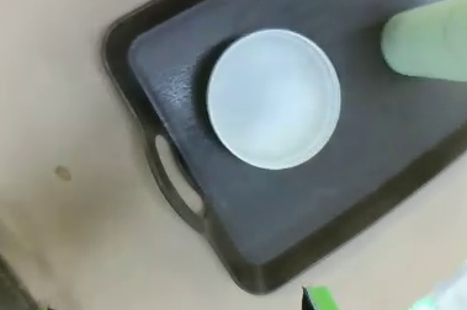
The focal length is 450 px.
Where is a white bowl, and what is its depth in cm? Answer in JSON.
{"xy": [272, 83], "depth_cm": 39.0}
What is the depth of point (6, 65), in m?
0.356
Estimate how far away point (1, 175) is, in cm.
36.8
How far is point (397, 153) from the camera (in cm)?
45.5
